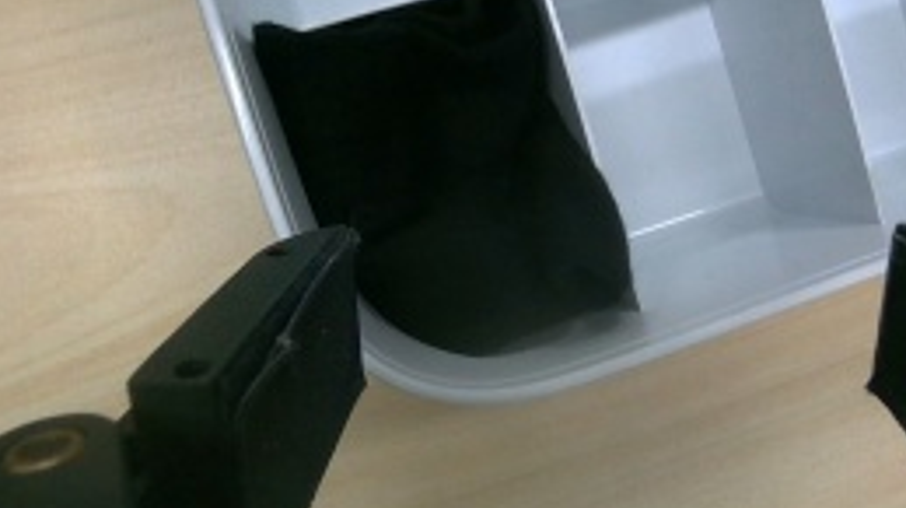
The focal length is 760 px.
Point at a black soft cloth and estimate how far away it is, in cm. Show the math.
Location: (439, 159)
Endpoints: (390, 13), (516, 343)
Span in the image = sqrt((516 - 390)^2 + (343 - 13)^2) = 353 px
Real span ≈ 7.1 cm
Depth = focal length * real span / span in the image = 760 * 7.1 / 353 = 15.3 cm
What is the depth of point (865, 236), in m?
0.168
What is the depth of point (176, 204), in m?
0.197
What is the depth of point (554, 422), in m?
0.219
